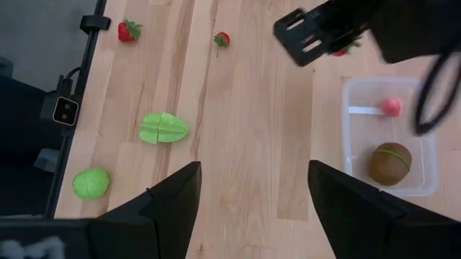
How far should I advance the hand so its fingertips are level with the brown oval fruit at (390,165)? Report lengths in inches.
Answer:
7.6 inches.
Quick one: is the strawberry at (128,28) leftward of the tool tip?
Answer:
Yes.
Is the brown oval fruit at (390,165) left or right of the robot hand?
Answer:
Right.
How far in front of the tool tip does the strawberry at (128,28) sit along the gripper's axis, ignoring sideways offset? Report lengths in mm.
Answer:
366 millimetres.
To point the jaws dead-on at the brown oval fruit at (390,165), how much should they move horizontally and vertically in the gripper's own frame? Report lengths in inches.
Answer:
Right: 8.4 inches, down: 4.1 inches.
